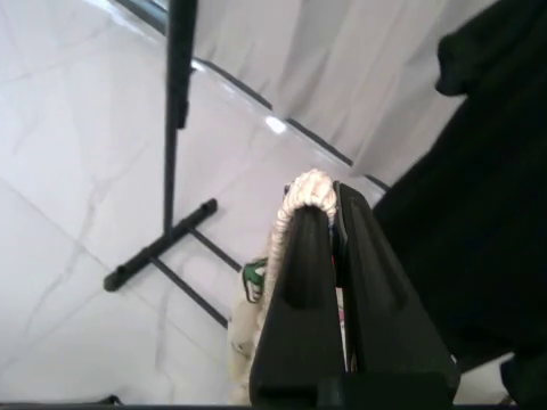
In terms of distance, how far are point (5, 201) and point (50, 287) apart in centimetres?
29.8

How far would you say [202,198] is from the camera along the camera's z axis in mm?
1224

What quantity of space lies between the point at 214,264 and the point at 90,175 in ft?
1.555

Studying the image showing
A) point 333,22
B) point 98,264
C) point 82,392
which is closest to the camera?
point 82,392

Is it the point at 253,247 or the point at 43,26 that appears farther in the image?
the point at 43,26

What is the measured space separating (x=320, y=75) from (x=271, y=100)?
0.789 feet

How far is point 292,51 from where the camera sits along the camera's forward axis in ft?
4.391

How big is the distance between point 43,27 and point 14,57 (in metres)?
0.214

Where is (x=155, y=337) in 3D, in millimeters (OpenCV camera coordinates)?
(-292, 331, 938)

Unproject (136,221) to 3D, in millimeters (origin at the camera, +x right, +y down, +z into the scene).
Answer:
(-401, 49, 1113)

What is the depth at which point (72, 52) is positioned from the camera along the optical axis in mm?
1458

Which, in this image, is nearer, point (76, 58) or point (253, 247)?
point (253, 247)

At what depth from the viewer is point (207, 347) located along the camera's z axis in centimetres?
95.5

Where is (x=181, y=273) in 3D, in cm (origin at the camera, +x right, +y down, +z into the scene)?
(-25.5, 19.3, 105.3)

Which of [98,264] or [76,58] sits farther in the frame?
[76,58]

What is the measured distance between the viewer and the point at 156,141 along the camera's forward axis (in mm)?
1309

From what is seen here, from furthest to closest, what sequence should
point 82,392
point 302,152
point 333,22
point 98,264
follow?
point 302,152, point 333,22, point 98,264, point 82,392

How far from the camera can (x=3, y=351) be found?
846mm

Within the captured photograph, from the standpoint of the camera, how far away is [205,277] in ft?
3.496

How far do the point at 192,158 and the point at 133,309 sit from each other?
55.2 centimetres

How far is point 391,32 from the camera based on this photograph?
1.146 m

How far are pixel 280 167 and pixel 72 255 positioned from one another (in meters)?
0.734

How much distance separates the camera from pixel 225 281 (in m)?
1.072
